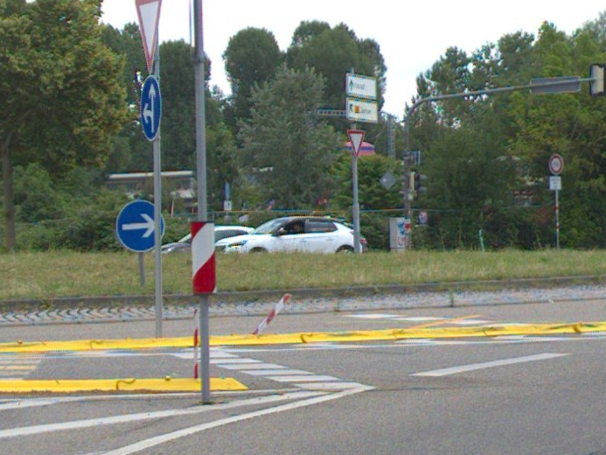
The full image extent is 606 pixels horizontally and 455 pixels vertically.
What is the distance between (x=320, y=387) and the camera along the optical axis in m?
21.8

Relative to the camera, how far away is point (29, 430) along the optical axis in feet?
59.9

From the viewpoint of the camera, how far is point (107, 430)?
18.4 m

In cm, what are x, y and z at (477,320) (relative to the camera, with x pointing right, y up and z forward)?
(180, -95, 3077)

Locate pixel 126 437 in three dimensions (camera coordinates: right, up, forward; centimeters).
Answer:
(-105, -124, 1783)

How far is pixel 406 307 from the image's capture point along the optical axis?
32863 mm

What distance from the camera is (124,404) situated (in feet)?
67.8

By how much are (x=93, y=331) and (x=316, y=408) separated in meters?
9.39

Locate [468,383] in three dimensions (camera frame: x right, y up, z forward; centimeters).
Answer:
(123, -115, 2227)

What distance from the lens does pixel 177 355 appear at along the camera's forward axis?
83.3 feet

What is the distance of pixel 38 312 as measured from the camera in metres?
31.3

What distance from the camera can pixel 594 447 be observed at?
57.0ft

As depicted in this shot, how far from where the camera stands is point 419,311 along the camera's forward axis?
1267 inches
